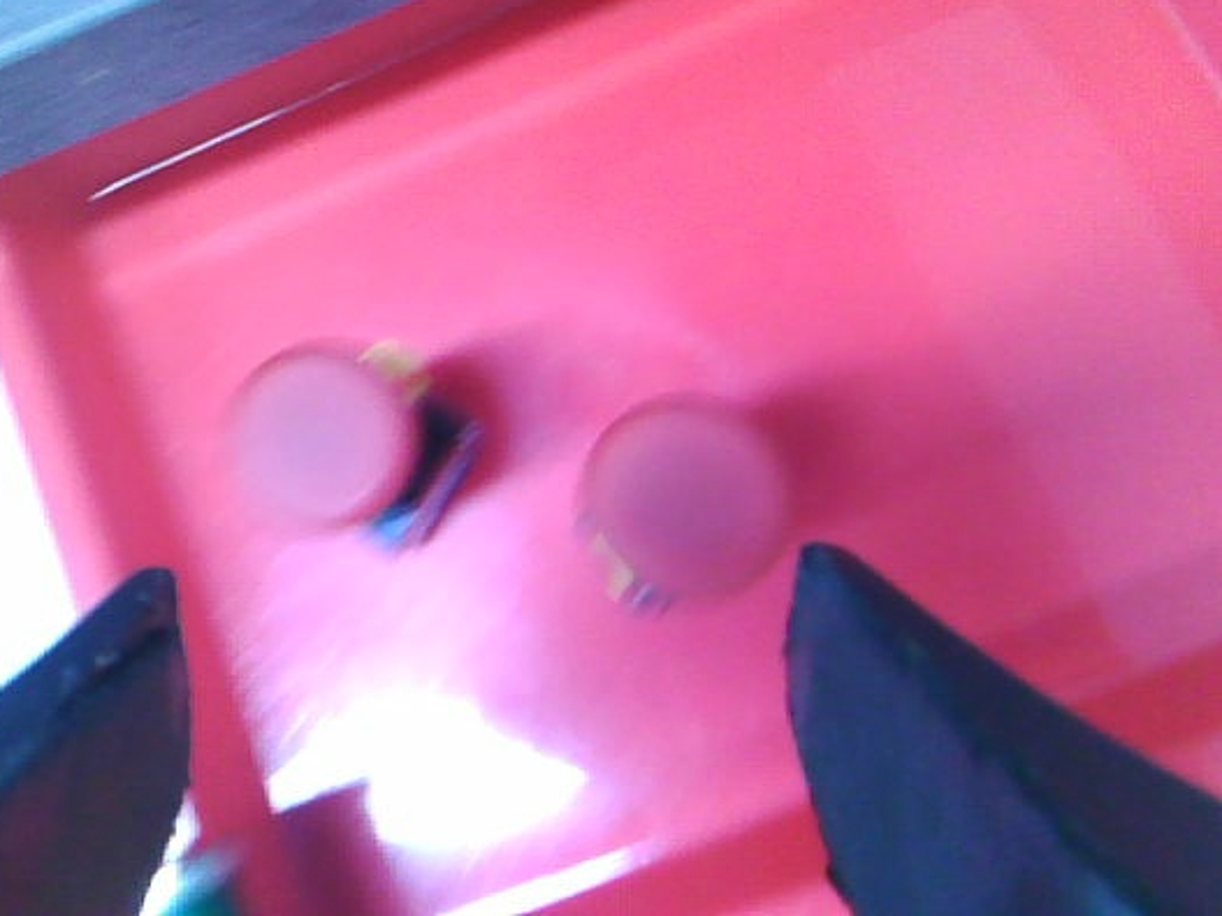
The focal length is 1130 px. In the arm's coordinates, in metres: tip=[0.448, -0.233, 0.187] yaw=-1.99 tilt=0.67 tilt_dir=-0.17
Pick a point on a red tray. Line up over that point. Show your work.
Red tray: pixel (859, 163)
Spot straight below the gripper: (627, 658)
Error right in the picture ≈ 0.064 m
Error up in the picture ≈ 0.115 m
Picture right, in the arm's axes = (cos(yaw), sin(yaw)) = (cos(-1.99), sin(-1.99)) = (-0.407, -0.913)
Picture up, in the arm's axes = (-sin(yaw), cos(yaw)) = (0.913, -0.407)
Move = error right × picture right + error up × picture up = 0.064 × (-0.407, -0.913) + 0.115 × (0.913, -0.407) = (0.079, -0.105) m
Goal = tip + move = (0.448, -0.233) + (0.079, -0.105) = (0.527, -0.338) m
Distance to move = √(0.079² + (-0.105)²) = 0.131 m
Already lined up (within 0.02 m)? 0.131 ≥ 0.02, so no
